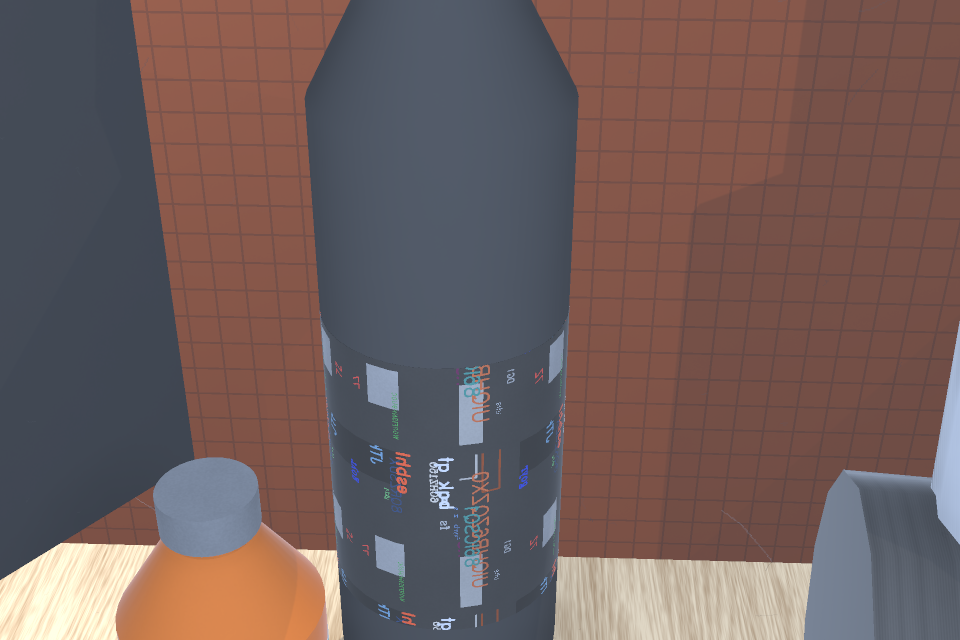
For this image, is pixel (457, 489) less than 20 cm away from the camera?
nope

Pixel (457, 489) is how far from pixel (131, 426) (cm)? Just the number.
11

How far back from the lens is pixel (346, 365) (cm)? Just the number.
42

